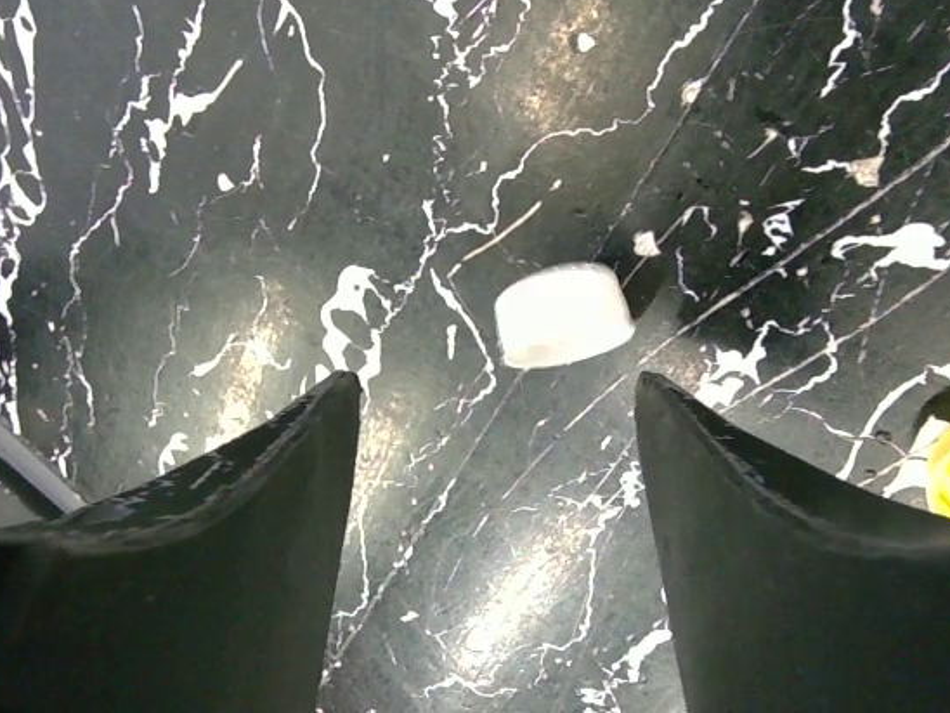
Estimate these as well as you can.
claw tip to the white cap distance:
0.9 inches.
